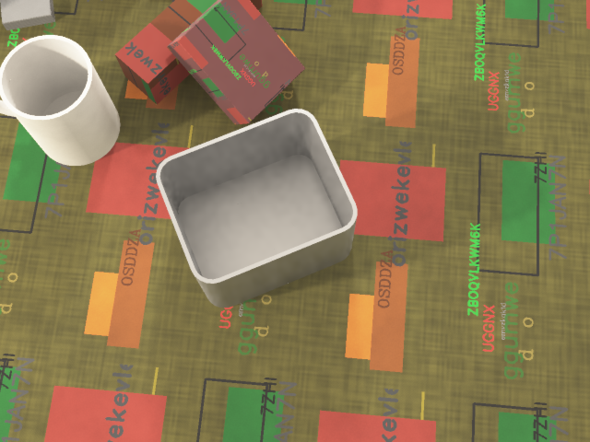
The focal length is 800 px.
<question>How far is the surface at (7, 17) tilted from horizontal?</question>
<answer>Roughly 1°.</answer>
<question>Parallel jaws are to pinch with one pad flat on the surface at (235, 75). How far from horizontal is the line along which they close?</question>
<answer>Roughly 58°.</answer>
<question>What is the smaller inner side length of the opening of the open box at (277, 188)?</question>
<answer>Roughly 3.8 inches.</answer>
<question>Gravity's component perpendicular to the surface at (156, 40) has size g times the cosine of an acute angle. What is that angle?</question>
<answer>Roughly 0°.</answer>
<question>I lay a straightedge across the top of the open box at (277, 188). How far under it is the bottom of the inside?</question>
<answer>Roughly 3.2 inches.</answer>
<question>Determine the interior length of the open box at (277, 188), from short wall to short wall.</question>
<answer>Roughly 4.7 inches.</answer>
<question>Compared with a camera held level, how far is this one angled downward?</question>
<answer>Roughly 72°.</answer>
